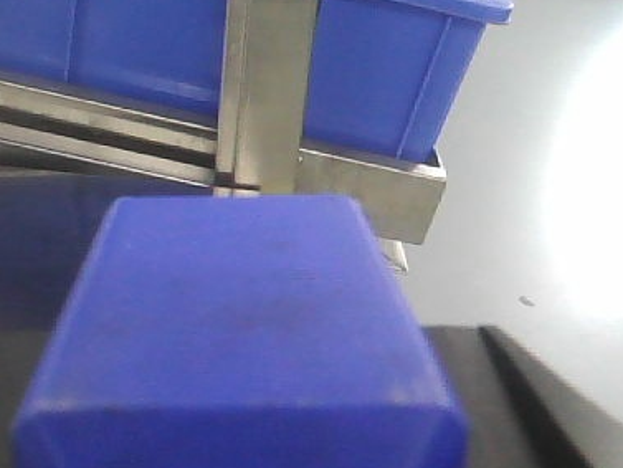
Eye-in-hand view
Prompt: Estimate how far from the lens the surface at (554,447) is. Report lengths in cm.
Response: 8.9

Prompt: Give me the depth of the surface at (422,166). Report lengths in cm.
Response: 68.6

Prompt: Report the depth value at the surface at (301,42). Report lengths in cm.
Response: 55.7

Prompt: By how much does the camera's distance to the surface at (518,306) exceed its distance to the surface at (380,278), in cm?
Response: 163.9

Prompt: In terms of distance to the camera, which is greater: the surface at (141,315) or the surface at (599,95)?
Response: surface at (599,95)

